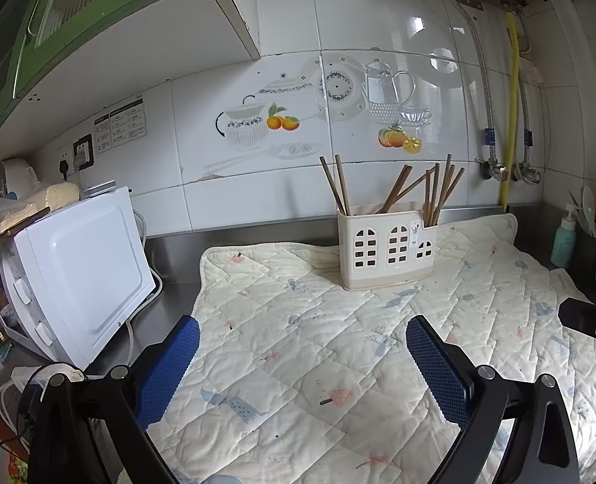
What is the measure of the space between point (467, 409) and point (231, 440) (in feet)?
0.809

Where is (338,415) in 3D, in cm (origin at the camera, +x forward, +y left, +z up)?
(22.6, -4.2, -18.5)

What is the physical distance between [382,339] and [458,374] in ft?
0.956

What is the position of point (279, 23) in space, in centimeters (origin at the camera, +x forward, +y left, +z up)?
(39.5, 4.1, 46.0)

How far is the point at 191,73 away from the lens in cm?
43.0

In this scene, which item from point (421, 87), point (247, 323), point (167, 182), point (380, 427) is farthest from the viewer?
point (167, 182)

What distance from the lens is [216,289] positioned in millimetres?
511

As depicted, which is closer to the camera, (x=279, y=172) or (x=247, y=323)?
(x=247, y=323)

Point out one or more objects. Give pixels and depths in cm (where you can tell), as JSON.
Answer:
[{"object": "cream utensil holder", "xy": [387, 248], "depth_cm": 43.5}, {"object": "teal soap bottle", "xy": [564, 242]}, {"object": "quilted mat", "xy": [342, 350], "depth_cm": 32.2}, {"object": "white microwave", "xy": [79, 275]}]

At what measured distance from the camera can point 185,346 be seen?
9.5 centimetres

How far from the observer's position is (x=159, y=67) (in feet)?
1.131

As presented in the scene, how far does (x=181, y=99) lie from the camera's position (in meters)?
0.454

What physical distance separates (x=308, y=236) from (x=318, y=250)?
0.124 ft

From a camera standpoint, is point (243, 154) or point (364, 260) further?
point (243, 154)

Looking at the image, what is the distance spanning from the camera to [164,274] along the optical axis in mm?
584

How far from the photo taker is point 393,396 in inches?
9.32

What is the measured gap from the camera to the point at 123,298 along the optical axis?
0.409 m

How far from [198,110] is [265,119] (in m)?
0.150
